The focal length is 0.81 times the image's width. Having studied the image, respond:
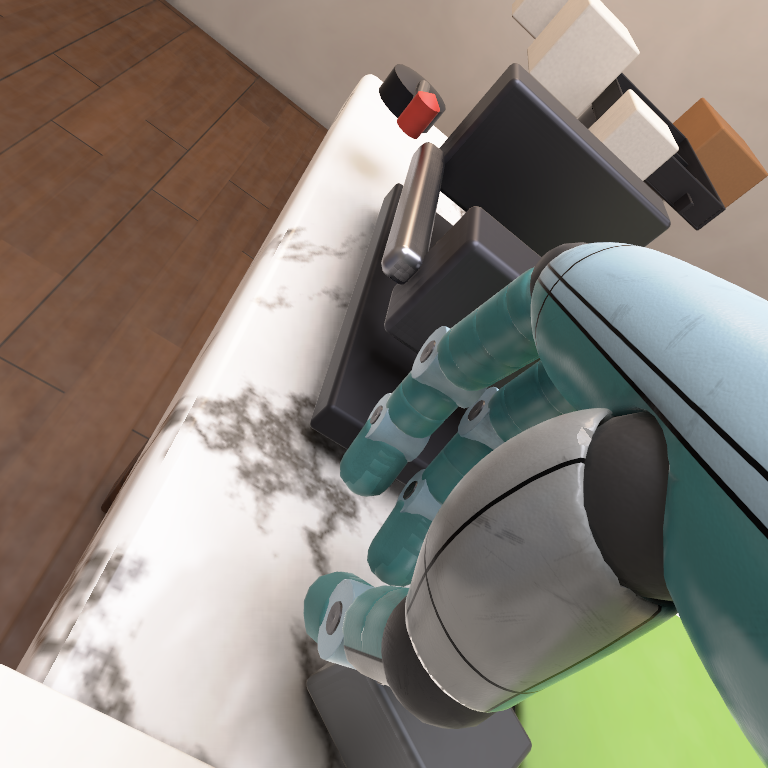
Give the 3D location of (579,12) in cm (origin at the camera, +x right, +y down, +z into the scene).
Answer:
(32.0, -60.9, 103.0)

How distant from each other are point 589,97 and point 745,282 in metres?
1.535

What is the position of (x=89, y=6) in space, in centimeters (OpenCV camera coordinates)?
(-78.8, -101.1, 168.2)

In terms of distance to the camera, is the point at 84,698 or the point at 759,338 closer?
the point at 759,338

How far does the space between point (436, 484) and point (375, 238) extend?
21.3cm

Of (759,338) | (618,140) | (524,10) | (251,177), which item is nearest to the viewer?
(759,338)

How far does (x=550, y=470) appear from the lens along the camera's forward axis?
89 millimetres

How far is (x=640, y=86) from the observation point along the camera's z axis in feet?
6.278

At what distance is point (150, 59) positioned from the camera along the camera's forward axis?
1721 mm

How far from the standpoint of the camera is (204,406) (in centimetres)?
25.5

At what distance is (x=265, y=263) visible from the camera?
334 millimetres

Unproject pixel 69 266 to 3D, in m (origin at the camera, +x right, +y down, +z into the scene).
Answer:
(-0.589, -0.220, 1.178)

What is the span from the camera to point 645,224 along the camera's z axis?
1.219ft

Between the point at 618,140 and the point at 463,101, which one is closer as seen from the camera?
the point at 618,140

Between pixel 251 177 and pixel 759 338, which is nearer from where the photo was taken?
pixel 759 338

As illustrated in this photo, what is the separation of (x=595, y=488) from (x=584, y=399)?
0.024 metres

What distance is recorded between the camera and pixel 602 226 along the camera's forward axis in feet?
1.234

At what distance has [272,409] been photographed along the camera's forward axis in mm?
276

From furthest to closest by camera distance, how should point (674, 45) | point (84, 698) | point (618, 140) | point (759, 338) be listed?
1. point (674, 45)
2. point (618, 140)
3. point (84, 698)
4. point (759, 338)

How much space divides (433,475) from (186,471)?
0.095m

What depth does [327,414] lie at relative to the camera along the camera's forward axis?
0.861 ft

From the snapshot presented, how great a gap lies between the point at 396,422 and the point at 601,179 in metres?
0.237

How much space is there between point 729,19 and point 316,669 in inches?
84.88
